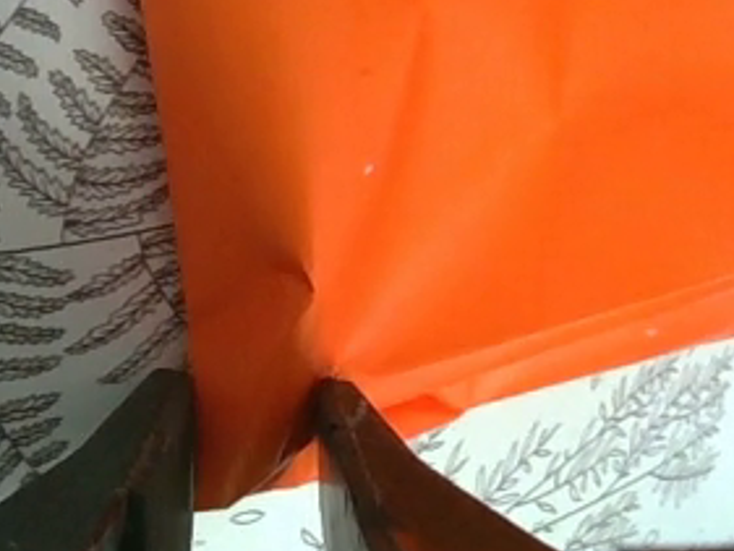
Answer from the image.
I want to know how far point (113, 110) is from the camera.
About 12.7cm.
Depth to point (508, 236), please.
About 17.9cm.
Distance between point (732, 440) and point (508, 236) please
About 15.6cm.
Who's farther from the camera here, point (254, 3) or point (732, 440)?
Point (732, 440).
